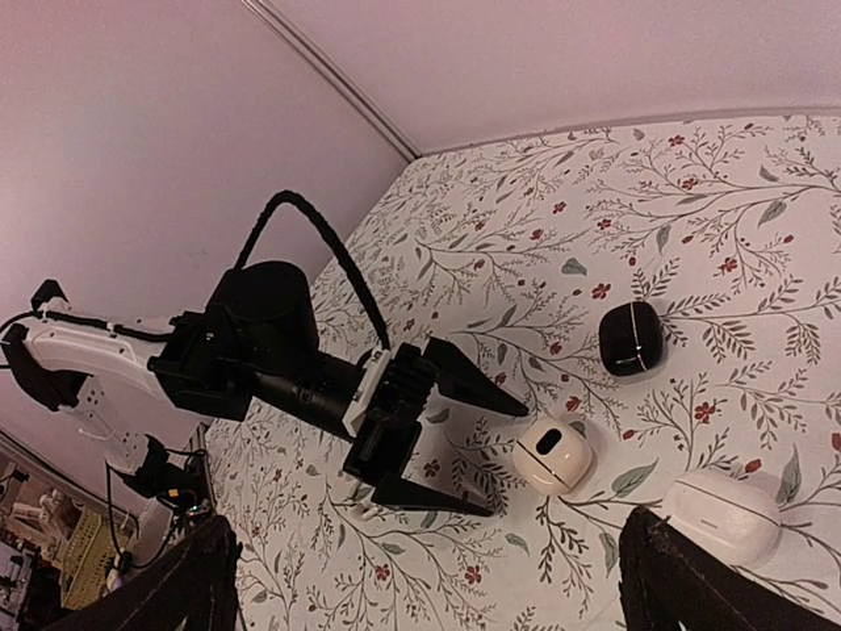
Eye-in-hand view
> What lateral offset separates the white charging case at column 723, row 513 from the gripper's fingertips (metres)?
0.143 metres right
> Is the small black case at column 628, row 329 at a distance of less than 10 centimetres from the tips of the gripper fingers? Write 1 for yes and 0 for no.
0
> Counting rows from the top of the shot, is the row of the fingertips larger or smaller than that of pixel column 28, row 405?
Larger
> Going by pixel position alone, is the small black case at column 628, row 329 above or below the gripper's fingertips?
Above
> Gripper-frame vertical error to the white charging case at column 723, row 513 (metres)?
0.071 metres down
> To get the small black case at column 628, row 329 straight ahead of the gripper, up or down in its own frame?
Down
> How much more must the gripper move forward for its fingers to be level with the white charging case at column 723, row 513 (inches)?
About 1.8 inches
